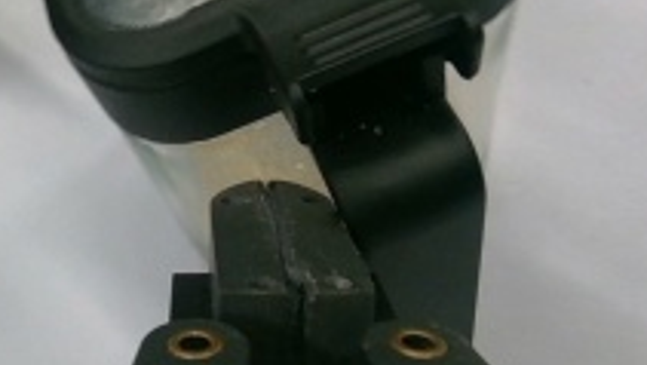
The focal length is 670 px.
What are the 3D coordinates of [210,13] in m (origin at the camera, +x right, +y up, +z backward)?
(-0.016, 0.024, -0.095)

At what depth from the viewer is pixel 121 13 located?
97mm

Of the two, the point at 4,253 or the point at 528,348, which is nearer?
the point at 528,348

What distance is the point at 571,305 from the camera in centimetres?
15.1

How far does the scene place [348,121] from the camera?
0.098 m

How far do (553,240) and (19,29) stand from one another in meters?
0.181

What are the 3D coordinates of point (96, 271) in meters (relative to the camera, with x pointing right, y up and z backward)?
(-0.060, -0.024, -0.169)

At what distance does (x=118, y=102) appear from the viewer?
0.330ft

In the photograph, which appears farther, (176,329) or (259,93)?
(259,93)

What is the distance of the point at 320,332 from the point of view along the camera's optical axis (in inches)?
2.96

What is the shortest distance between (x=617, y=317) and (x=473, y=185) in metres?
0.082

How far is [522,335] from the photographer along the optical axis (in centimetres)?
14.8

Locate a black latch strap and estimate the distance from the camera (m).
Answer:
(406, 191), 0.083 m

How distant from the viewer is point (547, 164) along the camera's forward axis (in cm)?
16.9

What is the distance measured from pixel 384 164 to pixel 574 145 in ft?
0.329

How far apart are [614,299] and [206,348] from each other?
108 millimetres

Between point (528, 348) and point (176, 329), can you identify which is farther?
point (528, 348)

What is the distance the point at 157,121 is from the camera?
0.102 metres
